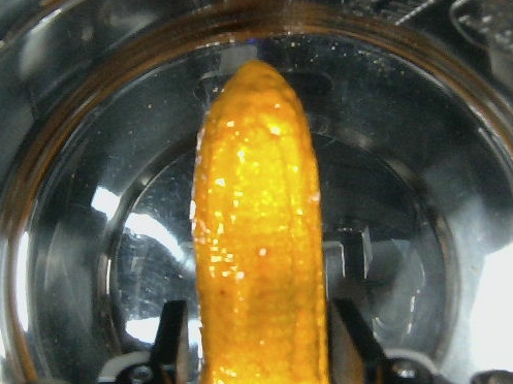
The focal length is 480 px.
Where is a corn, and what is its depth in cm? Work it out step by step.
Pixel: (255, 214)
Edge pixels: (193, 235), (321, 230)
Size in the image = √((321 − 193)² + (235 − 230)²) = 128 px
Actual size ≈ 3.5 cm
Distance = focal length × actual size ÷ size in the image = 480 × 3.5 ÷ 128 = 13.1 cm
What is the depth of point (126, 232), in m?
0.181
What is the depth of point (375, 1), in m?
0.132
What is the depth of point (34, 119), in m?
0.143
